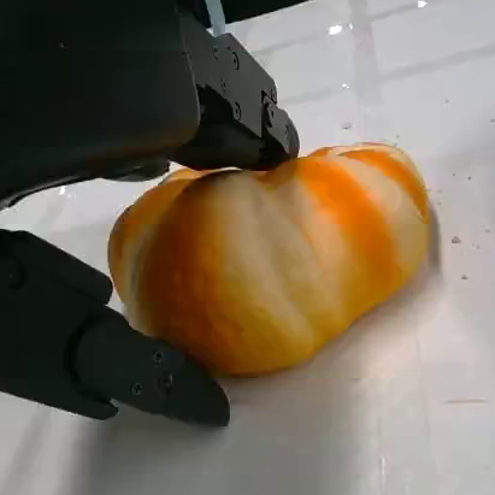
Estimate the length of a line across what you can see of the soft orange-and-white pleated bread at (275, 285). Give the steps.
True size ~ 5.6 cm
Edge pixels: (259, 173), (288, 366)
Size in the image = sqrt((288 - 259)**2 + (366 - 173)**2) = 195 px
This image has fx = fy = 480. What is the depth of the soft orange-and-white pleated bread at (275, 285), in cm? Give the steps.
Depth = focal length * true size / size in the image = 480 * 5.6 / 195 = 13.8 cm
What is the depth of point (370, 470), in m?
0.113
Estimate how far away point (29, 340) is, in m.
0.088
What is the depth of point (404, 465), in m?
0.111
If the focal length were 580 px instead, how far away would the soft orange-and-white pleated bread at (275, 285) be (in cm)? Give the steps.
Depth = focal length * true size / size in the image = 580 * 5.6 / 195 = 16.7 cm
